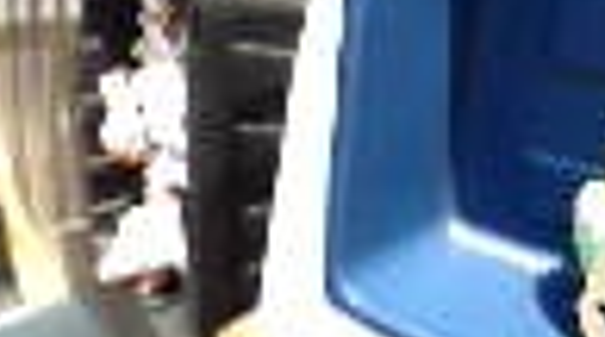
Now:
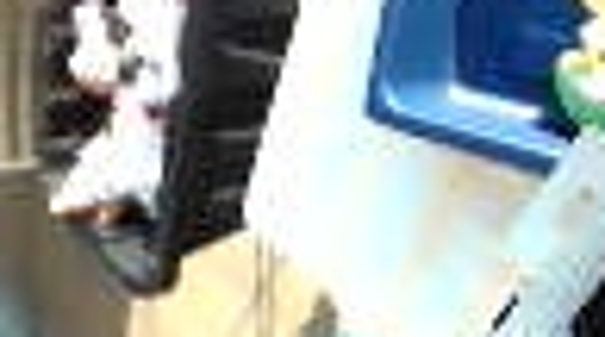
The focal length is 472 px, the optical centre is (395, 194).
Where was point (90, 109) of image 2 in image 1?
[126, 176]
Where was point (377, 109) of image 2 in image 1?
[339, 299]
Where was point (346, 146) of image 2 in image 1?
hidden
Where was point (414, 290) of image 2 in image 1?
out of view
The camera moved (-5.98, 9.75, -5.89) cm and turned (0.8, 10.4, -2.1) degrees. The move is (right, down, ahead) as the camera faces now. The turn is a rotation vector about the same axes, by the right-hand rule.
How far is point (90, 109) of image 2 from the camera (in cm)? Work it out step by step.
In image 1: (126, 176)
Lens distortion: too large to triangulate
Estimated depth: about 73.4 cm
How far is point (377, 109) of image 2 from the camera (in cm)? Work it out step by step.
In image 1: (339, 299)
Lens distortion: small
Corrected for the turn = (339, 299) rotated by (-0.8, -10.4, 2.1) degrees = (245, 306)
Disparity in y = 306 - 109 = 197 px
Pixels from centre = 306 - 194 = 112 px
Depth = (focal length * move down - pixels from centre * move ahead) / disparity = (472 * 9.75 - 112 * (-5.89)) / 197 = (4602 - (-659.68)) / 197 = 5261.68 / 197 = 26.7 cm
